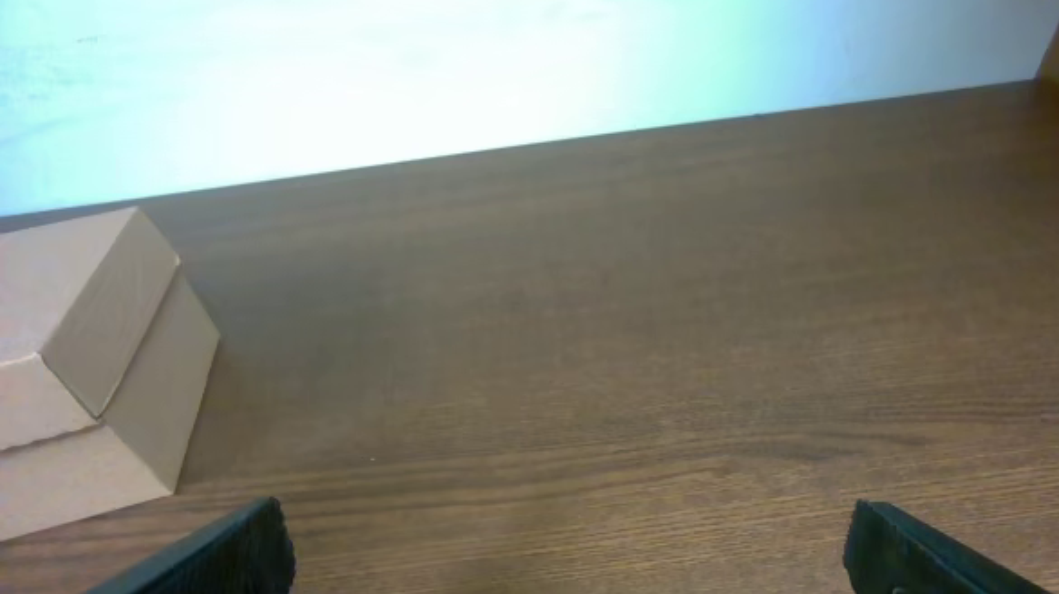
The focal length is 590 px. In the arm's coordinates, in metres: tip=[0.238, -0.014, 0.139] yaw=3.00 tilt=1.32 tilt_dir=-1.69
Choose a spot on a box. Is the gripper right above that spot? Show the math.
Box: at (105, 325)
Where the gripper would land: below the image
Offset right in the image ≈ -0.233 m
Offset up in the image ≈ 0.159 m
Image right, in the arm's axes = (cos(yaw), sin(yaw)) = (cos(3.00), sin(3.00)) = (-0.990, 0.141)
Image up, in the arm's axes = (-sin(yaw), cos(yaw)) = (-0.141, -0.990)
Move = offset right · image right + offset up · image up = -0.233 · (-0.990, 0.141) + 0.159 · (-0.141, -0.990) = (0.208, -0.190) m
Target = tip + move = (0.238, -0.014) + (0.208, -0.190) = (0.446, -0.204) m
Length of the move = √(0.208² + (-0.190)²) = 0.282 m
Lined up (within 0.02 m)? 0.282 ≥ 0.02, so no
